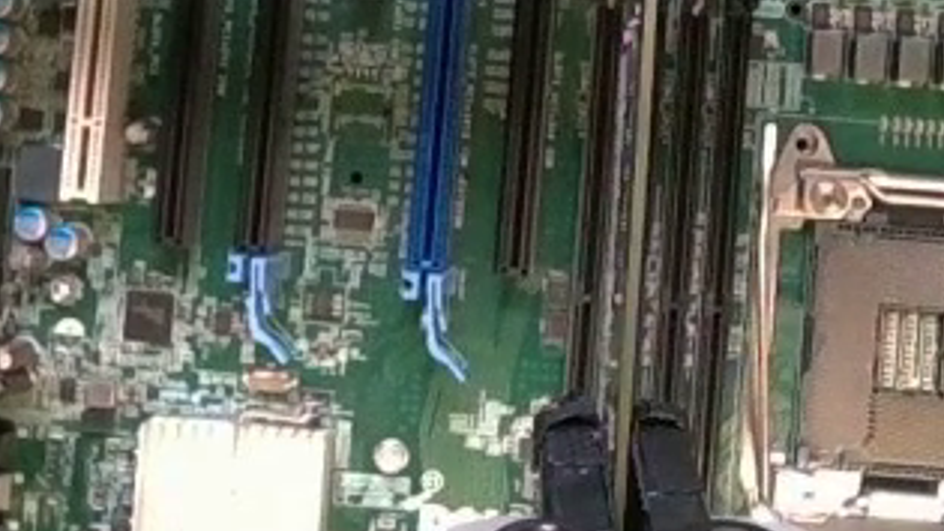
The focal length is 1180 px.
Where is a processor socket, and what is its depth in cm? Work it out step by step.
Pixel: (903, 343)
Endpoints: (911, 522), (934, 178)
Size in the image = √((934 − 911)² + (522 − 178)²) = 345 px
Actual size ≈ 8.1 cm
Distance = focal length × actual size ÷ size in the image = 1180 × 8.1 ÷ 345 = 27.7 cm
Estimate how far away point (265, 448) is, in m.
0.28
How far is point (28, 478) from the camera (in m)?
0.28
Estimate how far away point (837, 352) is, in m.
0.28
